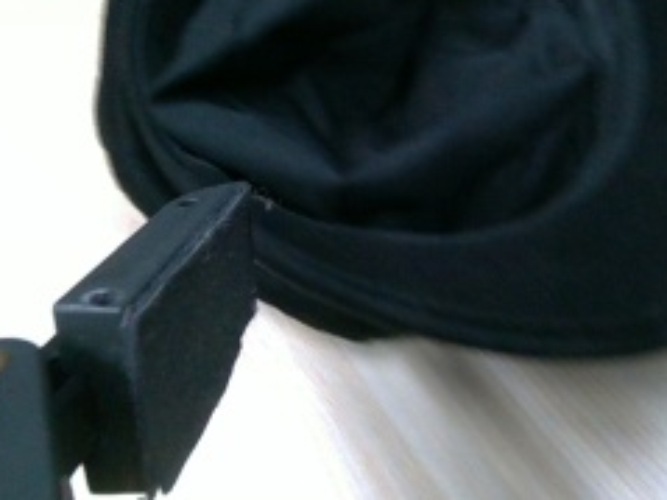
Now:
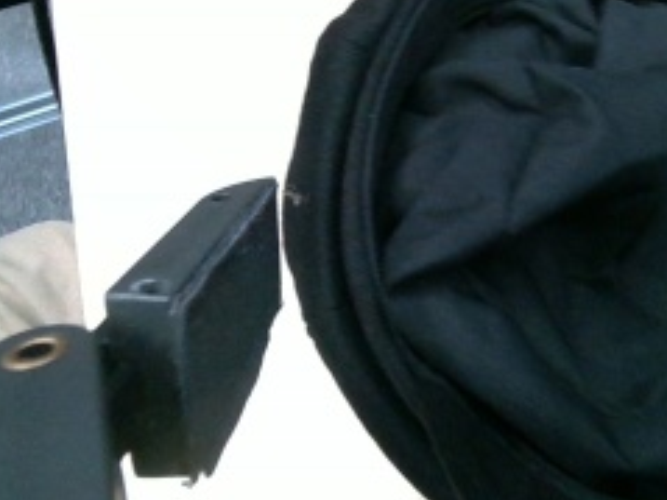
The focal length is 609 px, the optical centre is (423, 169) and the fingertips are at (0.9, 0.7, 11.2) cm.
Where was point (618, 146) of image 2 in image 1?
out of view
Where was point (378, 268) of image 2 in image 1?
[147, 90]
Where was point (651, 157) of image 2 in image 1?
out of view
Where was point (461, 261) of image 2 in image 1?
[207, 71]
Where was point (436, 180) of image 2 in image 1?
[194, 28]
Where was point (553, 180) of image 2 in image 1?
[275, 1]
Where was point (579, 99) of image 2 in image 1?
out of view
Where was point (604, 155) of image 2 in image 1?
out of view
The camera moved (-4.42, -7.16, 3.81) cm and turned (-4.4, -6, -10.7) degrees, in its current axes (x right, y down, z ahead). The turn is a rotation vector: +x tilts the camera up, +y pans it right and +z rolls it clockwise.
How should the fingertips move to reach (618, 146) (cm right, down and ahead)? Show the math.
Same point in image 1: out of view, so can't triangulate
Depth by eye: about 15.4 cm
Right of the camera = (x - centre x) * depth / focal length = (618 - 423) * 15.4 / 609 = 4.9 cm
Down from the camera = (y - centre y) * depth / focal length = (146 - 169) * 15.4 / 609 = -0.6 cm
From the fingertips = (right, down, depth) - fingertips = (4.9, -0.6, 15.4) - (0.9, 0.7, 11.2) = (4.0, -1.3, 4.2) cm
If I closed now, would that point be between the fingertips? no
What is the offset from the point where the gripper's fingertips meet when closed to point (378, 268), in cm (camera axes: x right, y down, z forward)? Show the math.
Same point in image 1: (147, 90)
Lens distortion: small
Corrected for the turn = (147, 90) rotated by (4.4, 6, 10.7) degrees = (240, 3)
Parallax in y = 3 - 268 = -265 px
Pixels from centre = 3 - 169 = -166 px
Depth = (focal length * move down - pixels from centre * move ahead) / parallax = (609 * (-7.16) - (-166) * 3.81) / (-265) = (-4360.44 - (-632.46)) / (-265) = -3727.98 / (-265) = 14.1 cm
Right of the camera = (x - centre x) * depth / focal length = (378 - 423) * 14.1 / 609 = -1.0 cm
Down from the camera = (y - centre y) * depth / focal length = (268 - 169) * 14.1 / 609 = 2.3 cm
From the fingertips = (right, down, depth) - fingertips = (-1.0, 2.3, 14.1) - (0.9, 0.7, 11.2) = (-1.9, 1.6, 2.9) cm
If I closed now, would that point be between the fingertips? no
